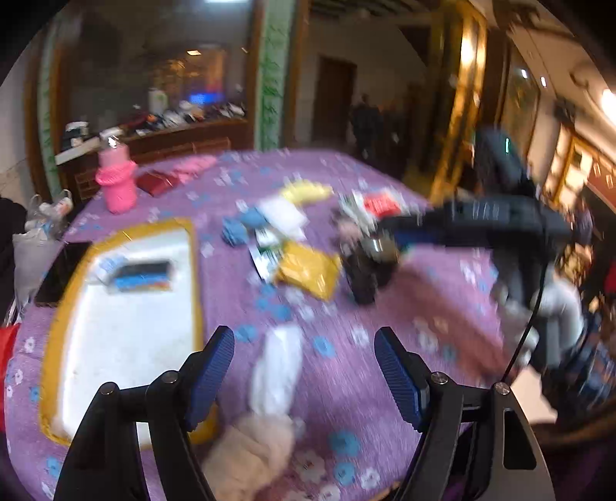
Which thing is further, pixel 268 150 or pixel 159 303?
pixel 268 150

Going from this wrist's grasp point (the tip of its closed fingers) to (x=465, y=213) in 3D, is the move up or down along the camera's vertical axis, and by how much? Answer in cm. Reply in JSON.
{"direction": "up", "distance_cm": 7.0}

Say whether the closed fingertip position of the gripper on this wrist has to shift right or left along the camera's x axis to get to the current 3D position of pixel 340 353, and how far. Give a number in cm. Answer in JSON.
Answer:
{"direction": "right", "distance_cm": 3.5}

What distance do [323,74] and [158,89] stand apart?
3923 mm

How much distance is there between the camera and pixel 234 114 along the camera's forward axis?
1.070m

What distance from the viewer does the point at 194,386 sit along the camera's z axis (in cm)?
6.9

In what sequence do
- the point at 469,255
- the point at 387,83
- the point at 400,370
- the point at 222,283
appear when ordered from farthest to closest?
the point at 387,83 → the point at 469,255 → the point at 222,283 → the point at 400,370

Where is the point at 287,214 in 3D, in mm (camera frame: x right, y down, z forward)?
(-26, -80, 366)

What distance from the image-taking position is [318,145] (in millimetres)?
4291

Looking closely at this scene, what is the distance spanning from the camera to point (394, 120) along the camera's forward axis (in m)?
2.870

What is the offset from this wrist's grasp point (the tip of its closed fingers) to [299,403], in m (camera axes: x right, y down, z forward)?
(-0.003, 0.079, 0.042)

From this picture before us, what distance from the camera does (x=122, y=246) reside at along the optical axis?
28.2cm

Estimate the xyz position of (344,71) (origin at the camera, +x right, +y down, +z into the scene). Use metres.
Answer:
(0.810, -3.851, 3.488)

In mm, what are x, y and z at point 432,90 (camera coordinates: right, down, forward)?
(1211, -1647, 1517)

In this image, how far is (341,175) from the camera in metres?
0.653

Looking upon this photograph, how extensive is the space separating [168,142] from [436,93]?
2216 millimetres

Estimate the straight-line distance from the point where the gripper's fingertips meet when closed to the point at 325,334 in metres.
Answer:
0.110

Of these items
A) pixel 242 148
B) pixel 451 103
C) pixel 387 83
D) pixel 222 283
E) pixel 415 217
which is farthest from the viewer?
pixel 387 83

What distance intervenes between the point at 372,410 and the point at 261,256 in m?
0.221

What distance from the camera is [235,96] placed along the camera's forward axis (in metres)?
1.100

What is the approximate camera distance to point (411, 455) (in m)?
0.131

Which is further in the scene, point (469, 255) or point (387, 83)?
point (387, 83)

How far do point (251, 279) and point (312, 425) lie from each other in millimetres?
182

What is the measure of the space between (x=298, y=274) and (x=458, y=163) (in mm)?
2398

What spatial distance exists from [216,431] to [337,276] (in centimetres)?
21.7

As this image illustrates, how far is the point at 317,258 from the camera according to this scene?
28.2cm

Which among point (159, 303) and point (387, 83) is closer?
point (159, 303)
